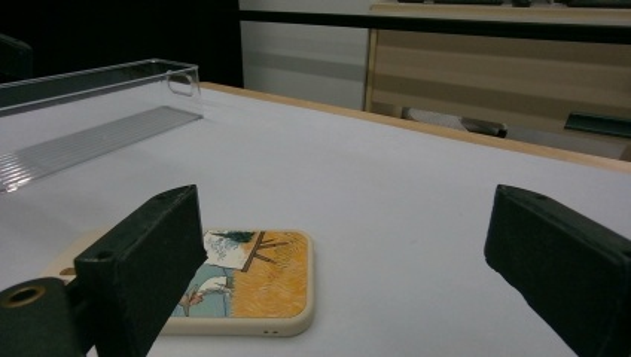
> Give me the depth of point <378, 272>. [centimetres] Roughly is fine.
Point <378, 272> sits about 22 centimetres away.
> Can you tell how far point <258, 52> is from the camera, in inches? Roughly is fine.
Maybe 70 inches.
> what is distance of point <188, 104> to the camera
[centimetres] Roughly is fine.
It's 45 centimetres away.
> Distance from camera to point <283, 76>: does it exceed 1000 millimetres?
yes
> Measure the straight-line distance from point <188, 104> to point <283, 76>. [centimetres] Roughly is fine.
roughly 137 centimetres
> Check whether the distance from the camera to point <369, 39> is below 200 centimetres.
yes
